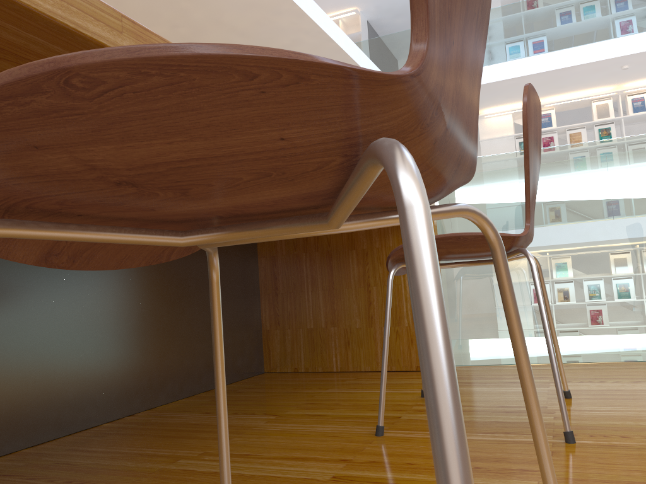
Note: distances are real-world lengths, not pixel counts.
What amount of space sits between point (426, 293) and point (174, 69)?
0.13 meters

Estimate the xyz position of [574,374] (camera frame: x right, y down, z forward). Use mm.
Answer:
(770, 407, 1713)

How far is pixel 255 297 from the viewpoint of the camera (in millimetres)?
2227

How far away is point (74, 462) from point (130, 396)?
1.48 feet

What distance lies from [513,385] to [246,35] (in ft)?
16.0

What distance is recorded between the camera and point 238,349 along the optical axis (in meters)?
2.07

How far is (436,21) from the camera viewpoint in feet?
0.95

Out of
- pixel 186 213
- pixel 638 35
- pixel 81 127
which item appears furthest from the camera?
pixel 638 35

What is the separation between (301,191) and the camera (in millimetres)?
325

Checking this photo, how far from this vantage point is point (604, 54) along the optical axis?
6.39m

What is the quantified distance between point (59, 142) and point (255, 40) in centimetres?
582

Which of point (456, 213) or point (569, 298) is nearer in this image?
point (456, 213)

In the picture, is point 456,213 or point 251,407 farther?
point 251,407

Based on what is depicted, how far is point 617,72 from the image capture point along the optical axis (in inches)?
268

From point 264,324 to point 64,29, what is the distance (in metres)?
1.80

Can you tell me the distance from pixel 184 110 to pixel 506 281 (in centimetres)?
34

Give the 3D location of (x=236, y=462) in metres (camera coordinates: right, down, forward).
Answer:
(-0.16, 0.40, 1.02)

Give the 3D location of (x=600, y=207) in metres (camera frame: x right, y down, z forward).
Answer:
(0.96, -0.12, 1.94)

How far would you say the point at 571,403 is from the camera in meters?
1.32

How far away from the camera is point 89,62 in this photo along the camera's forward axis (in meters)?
0.22

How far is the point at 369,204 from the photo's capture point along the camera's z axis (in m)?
0.39

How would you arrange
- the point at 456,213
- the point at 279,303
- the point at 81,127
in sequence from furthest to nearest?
the point at 279,303
the point at 456,213
the point at 81,127

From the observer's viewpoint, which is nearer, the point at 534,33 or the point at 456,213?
the point at 456,213
